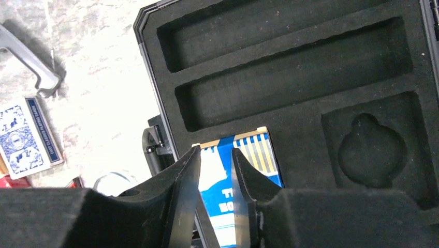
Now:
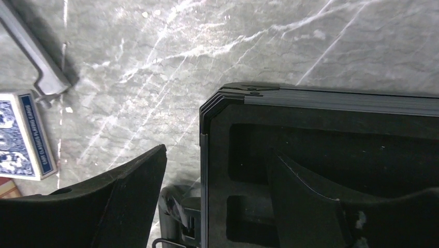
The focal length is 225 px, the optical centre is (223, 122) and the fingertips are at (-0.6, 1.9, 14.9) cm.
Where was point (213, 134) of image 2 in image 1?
[147, 41]
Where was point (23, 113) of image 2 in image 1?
[30, 112]
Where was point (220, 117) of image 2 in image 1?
[147, 26]
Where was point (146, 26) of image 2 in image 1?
[102, 13]
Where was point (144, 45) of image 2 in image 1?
[103, 27]
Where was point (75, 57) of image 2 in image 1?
[61, 56]
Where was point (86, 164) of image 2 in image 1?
[84, 145]
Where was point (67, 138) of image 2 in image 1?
[66, 127]
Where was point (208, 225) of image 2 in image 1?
[168, 122]
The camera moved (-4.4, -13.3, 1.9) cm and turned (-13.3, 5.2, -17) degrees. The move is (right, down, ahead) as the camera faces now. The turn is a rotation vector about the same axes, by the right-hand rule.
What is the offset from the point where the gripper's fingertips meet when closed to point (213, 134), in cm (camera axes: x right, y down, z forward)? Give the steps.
In image 1: (147, 41)
Lens distortion: small
Without the rotation = (147, 41) rotated by (13.3, -5.2, 17) degrees = (152, -55)
Disparity in y = -55 - 134 = -189 px
Pixels from centre = -55 - 122 = -177 px
Depth = (focal length × move down - pixels from centre × move ahead) / disparity = (225 × (-13.3) - (-177) × 1.9) / (-189) = (-2992.5 - (-336.3)) / (-189) = -2656.2 / (-189) = 14.1 cm
Right of the camera = (x - centre x) × depth / focal length = (213 - 223) × 14.1 / 225 = -0.6 cm
Down from the camera = (y - centre y) × depth / focal length = (134 - 122) × 14.1 / 225 = 0.8 cm
Offset = (right, down, depth) - fingertips = (-0.6, 0.8, 14.1) - (-0.6, 1.9, 14.9) = (0.0, -1.1, -0.8) cm
Between the fingers? maybe
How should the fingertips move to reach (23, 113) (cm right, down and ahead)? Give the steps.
In image 1: (30, 112)
Lens distortion: small
Without the rotation = (30, 112) rotated by (13.3, -5.2, 17) degrees = (-3, -15)
Disparity in y = -15 - 113 = -128 px
Pixels from centre = -15 - 122 = -137 px
Depth = (focal length × move down - pixels from centre × move ahead) / disparity = (225 × (-13.3) - (-137) × 1.9) / (-128) = (-2992.5 - (-260.3)) / (-128) = -2732.2 / (-128) = 21.3 cm
Right of the camera ≈ -19.2 cm
Down from the camera ≈ -0.9 cm
Offset = (right, down, depth) - fingertips = (-19.2, -0.9, 21.3) - (-0.6, 1.9, 14.9) = (-18.6, -2.8, 6.4) cm
Between the fingers? no
